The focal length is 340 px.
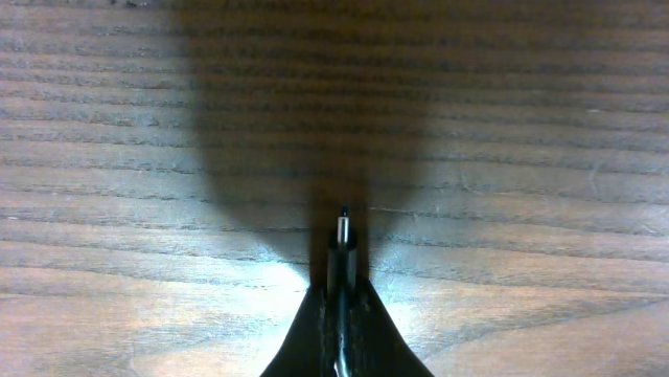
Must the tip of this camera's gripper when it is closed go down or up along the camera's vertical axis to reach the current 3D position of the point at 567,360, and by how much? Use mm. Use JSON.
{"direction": "down", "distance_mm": 25}

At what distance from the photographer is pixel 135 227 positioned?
0.08 metres

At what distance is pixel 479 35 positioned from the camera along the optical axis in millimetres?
62

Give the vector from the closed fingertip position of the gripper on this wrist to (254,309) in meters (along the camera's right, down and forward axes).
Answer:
(-0.023, 0.002, 0.006)

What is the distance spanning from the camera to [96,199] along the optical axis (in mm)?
79

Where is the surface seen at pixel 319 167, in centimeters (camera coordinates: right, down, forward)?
(-0.3, -0.4, 7.6)

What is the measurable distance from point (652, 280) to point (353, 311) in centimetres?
8.6

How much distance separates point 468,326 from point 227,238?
0.258 ft

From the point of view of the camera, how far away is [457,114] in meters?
0.07

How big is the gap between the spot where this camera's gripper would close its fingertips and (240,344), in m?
0.04

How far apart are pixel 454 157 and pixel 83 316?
0.12 meters

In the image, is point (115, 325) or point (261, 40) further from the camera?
point (115, 325)

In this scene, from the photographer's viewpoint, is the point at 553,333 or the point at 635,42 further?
the point at 553,333

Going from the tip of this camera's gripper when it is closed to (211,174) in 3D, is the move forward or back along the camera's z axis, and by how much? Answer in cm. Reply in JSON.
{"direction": "back", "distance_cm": 1.8}

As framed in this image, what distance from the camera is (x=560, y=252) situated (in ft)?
0.29

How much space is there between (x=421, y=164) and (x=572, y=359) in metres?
0.10

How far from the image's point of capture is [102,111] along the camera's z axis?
0.07 meters

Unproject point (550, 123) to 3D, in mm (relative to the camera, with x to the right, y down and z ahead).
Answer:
(46, -13, 70)

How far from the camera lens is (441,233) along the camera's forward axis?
8.6 centimetres

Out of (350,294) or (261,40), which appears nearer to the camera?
(261,40)

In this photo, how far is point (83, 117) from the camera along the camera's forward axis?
69 millimetres

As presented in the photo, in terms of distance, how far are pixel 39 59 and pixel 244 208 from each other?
1.89 inches

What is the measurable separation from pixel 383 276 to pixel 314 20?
0.07m

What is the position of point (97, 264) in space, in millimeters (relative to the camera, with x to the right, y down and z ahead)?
(-63, 21, 91)

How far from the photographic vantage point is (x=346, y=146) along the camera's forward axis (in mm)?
73
